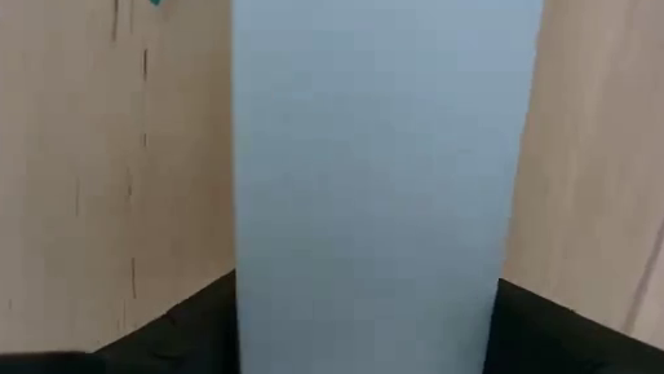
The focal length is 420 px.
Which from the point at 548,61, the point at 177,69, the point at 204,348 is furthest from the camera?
the point at 548,61

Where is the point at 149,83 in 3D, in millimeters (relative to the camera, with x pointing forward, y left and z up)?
(100, 44, 25)

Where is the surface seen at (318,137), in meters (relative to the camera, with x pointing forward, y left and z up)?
(0.073, 0.002, 0.008)

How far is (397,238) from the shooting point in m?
0.077

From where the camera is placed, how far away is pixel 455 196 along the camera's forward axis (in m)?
0.077

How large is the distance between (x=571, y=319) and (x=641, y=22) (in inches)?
4.07

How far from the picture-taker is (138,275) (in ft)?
0.358

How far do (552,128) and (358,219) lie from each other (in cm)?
8.6

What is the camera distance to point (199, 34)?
101 millimetres

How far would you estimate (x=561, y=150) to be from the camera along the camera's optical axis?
134mm

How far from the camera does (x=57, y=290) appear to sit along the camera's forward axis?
105 millimetres

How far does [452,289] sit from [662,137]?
0.111m

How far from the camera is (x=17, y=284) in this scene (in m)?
0.102

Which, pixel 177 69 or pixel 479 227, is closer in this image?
pixel 479 227

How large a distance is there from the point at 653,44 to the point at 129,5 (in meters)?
0.150

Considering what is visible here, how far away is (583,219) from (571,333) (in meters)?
0.085

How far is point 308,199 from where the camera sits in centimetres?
7.5

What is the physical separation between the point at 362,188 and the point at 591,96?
0.097 metres

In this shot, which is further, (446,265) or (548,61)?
(548,61)

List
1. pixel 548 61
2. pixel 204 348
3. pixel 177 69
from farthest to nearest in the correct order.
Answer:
1. pixel 548 61
2. pixel 177 69
3. pixel 204 348

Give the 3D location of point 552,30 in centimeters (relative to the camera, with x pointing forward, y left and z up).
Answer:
(12.4, -6.3, 4.5)

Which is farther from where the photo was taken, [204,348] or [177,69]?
[177,69]

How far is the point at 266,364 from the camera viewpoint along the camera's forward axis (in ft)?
0.255
